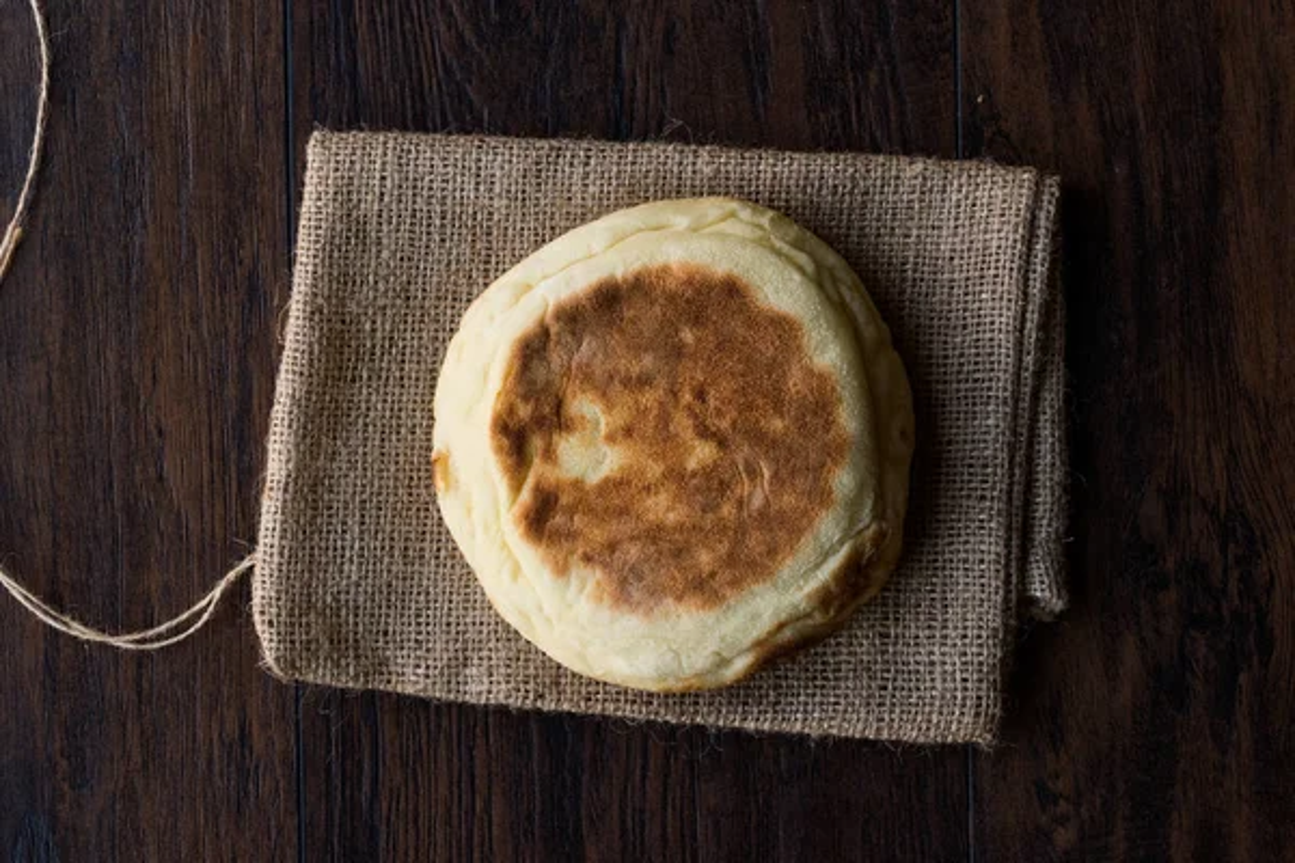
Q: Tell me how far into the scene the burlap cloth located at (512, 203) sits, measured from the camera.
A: 612mm
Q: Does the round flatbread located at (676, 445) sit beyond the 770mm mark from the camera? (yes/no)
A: no
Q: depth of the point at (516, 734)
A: 622mm
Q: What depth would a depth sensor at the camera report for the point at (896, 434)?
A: 582mm
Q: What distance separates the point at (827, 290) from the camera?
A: 581mm
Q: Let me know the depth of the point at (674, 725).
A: 621mm
